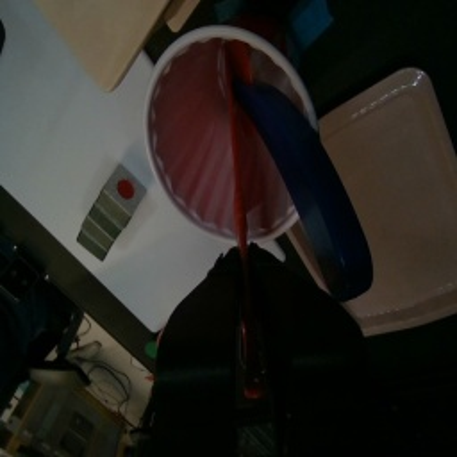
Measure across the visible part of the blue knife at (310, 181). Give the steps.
Physical size ≈ 2.4 cm
Opposite edges: (290, 191), (334, 170)
Apparent size = sqrt((334 - 290)^2 + (191 - 170)^2) = 49 px
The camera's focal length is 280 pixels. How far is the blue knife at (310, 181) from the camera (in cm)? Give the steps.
Distance from the camera = focal length * physical size / apparent size = 280 * 2.4 / 49 = 13.7 cm
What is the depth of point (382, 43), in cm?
21.0
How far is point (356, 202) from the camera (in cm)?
28.0
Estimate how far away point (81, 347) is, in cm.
197.7
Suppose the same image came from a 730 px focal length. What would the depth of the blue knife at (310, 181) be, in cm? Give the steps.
Distance from the camera = focal length * physical size / apparent size = 730 * 2.4 / 49 = 35.8 cm
